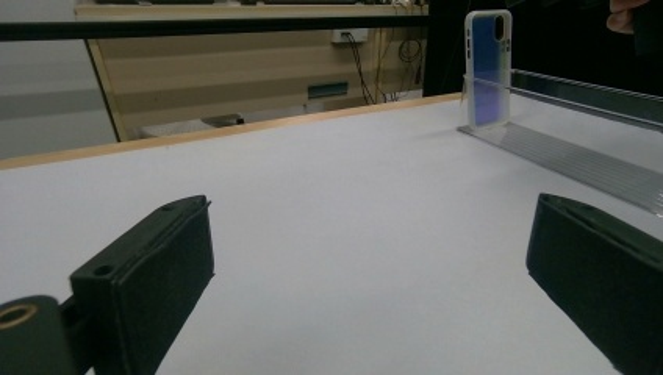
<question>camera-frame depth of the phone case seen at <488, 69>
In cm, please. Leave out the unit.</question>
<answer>44.4</answer>
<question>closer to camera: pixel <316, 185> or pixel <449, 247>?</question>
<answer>pixel <449, 247></answer>
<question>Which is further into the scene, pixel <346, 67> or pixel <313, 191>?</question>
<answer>pixel <346, 67></answer>
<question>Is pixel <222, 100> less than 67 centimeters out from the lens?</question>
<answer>no</answer>
